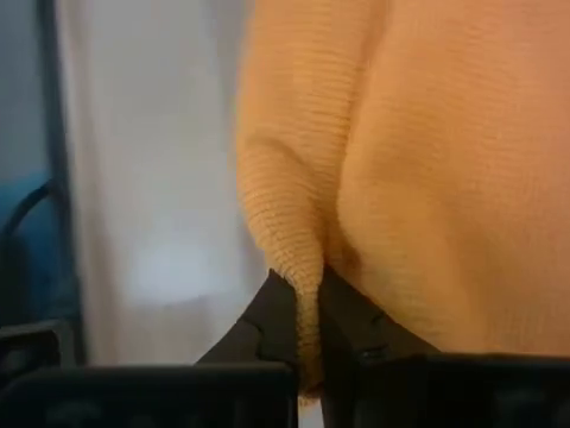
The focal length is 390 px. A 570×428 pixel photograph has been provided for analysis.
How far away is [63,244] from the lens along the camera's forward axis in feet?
0.568

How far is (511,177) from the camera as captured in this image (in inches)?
3.35

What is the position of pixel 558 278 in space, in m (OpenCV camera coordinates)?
(0.055, 0.013, 0.082)

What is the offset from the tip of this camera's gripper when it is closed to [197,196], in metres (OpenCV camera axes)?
(-0.034, -0.025, 0.026)

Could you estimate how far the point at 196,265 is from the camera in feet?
0.441

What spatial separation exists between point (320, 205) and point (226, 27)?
0.078m

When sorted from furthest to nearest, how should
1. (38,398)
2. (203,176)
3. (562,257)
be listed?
(203,176) → (562,257) → (38,398)

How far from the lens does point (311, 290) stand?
3.48 inches

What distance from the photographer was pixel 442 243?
87 mm

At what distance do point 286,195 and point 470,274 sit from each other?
4.4cm

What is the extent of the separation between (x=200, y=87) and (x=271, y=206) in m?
0.070

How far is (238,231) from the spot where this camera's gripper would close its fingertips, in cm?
2.8

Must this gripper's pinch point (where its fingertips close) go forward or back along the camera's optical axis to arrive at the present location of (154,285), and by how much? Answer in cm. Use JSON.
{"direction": "forward", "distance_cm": 3.4}

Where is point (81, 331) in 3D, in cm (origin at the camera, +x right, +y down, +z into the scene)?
(-9.0, 5.1, 16.2)

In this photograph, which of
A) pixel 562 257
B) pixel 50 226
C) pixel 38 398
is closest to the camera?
pixel 38 398

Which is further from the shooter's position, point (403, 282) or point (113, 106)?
point (113, 106)

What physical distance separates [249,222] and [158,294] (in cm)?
7.0

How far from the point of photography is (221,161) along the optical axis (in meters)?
0.131

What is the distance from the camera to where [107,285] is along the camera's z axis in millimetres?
157

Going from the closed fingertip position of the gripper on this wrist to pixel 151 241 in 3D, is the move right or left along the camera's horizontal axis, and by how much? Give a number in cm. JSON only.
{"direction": "left", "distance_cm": 5.4}

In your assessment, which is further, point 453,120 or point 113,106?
point 113,106

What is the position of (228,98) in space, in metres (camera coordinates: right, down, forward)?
(-0.019, -0.040, 0.131)

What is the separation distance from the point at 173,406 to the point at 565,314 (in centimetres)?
8.1

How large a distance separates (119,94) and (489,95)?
5.41 inches

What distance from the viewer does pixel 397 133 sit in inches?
3.54

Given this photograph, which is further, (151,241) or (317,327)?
(151,241)

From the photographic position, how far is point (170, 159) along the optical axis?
14.2 centimetres
